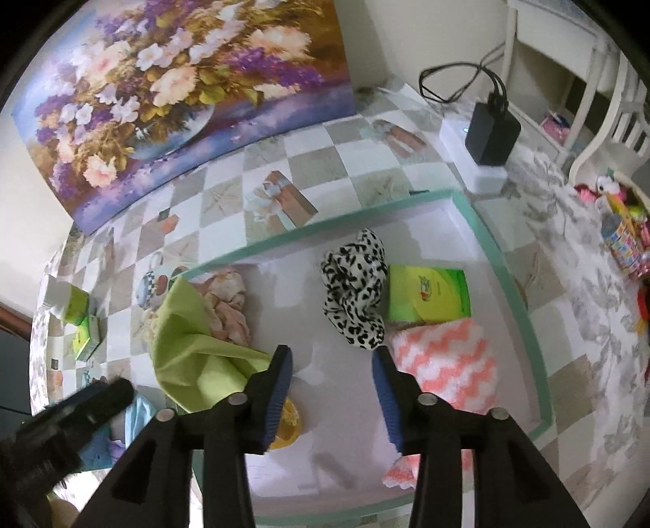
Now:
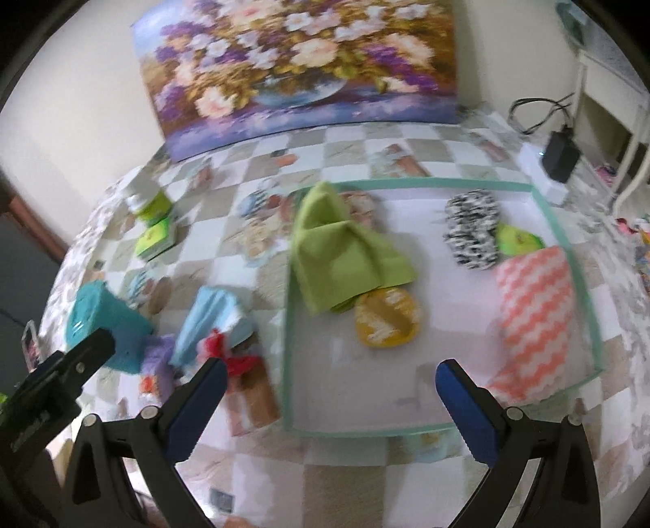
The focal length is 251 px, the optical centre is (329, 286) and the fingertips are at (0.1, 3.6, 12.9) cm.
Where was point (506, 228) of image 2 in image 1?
[406, 275]
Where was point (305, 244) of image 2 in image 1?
[164, 373]
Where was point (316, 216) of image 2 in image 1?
[172, 334]
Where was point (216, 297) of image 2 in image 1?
[137, 404]
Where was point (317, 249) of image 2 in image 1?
[178, 373]
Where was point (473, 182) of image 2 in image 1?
[362, 215]
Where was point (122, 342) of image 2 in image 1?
[89, 449]
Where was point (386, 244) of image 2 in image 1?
[247, 347]
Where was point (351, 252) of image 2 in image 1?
[211, 367]
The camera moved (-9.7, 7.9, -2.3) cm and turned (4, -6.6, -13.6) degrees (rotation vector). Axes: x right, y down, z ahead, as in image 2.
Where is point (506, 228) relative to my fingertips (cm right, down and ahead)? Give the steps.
Match in image 1: (406, 275)
Lens distortion: too large to triangulate
Depth by eye ≈ 19.4 cm
Right of the camera ≈ 17.2 cm
Down from the camera ≈ -5.6 cm
From the fingertips = (right, down, depth) - fingertips = (17.2, -5.6, 19.4) - (0.1, 3.6, 12.9) = (17.1, -9.2, 6.5) cm
Is that point where the fingertips would close? no
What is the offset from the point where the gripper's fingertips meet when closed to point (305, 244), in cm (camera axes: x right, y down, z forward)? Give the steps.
Match in image 1: (164, 373)
Lens distortion: too large to triangulate
Depth by eye ≈ 17.7 cm
Right of the camera = (x - centre x) * depth / focal length = (305 - 329) * 17.7 / 251 = -1.7 cm
Down from the camera = (y - centre y) * depth / focal length = (244 - 286) * 17.7 / 251 = -3.0 cm
From the fingertips = (right, down, depth) - fingertips = (-1.7, -3.0, 17.7) - (0.1, 3.6, 12.9) = (-1.8, -6.6, 4.8) cm
Is that point where the fingertips would close? no
